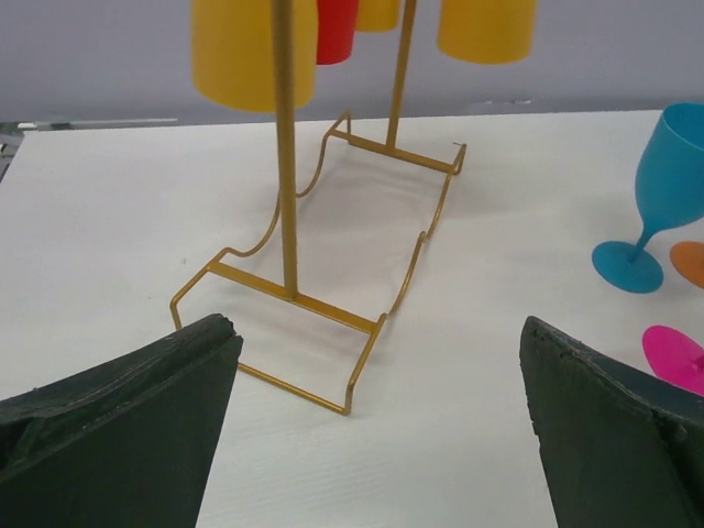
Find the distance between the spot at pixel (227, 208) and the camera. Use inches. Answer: about 20.6 in
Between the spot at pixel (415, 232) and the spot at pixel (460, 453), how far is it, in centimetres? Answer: about 23.8 cm
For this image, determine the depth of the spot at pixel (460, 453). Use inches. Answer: about 13.6 in
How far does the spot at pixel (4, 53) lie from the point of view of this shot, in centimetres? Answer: about 57.4 cm
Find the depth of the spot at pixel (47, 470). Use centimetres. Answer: about 7.3 cm
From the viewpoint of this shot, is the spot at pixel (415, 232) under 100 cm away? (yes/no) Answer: yes
